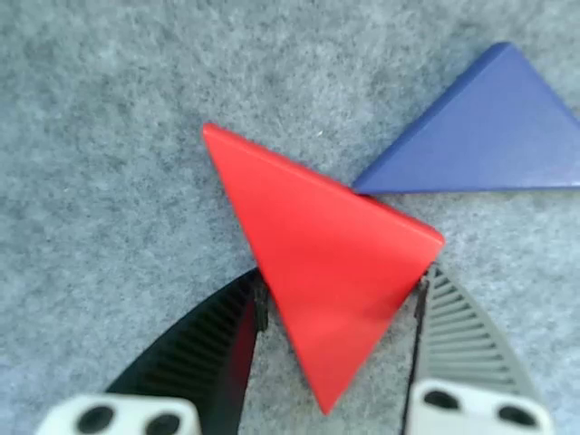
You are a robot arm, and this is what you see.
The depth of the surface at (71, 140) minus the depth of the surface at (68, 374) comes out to -2.8 cm.
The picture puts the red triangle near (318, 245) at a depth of 10.9 cm.
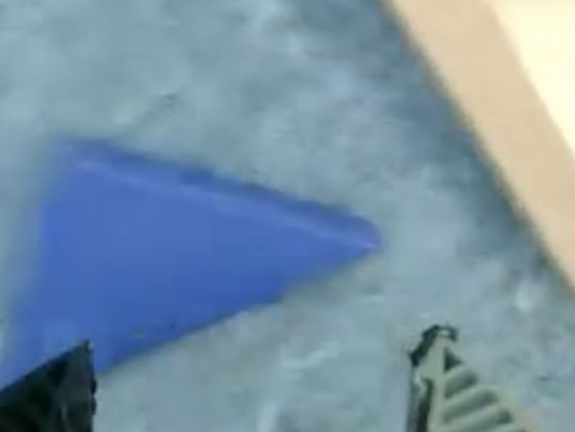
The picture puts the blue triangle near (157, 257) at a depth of 13.5 cm.
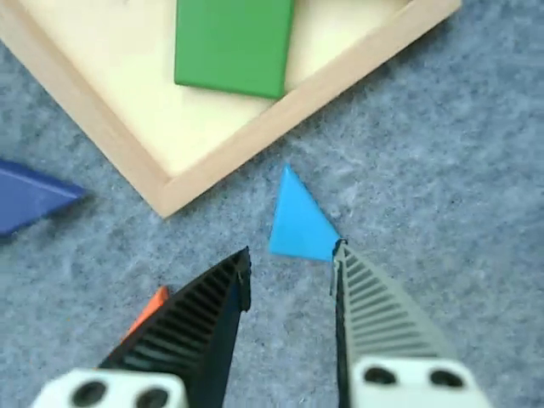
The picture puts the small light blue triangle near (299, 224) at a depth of 14.4 cm.
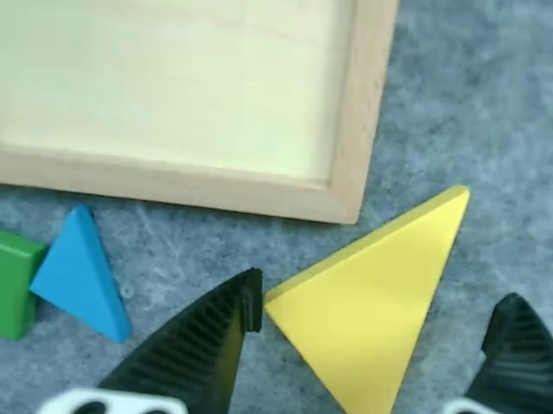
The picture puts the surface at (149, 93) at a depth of 10.8 cm.
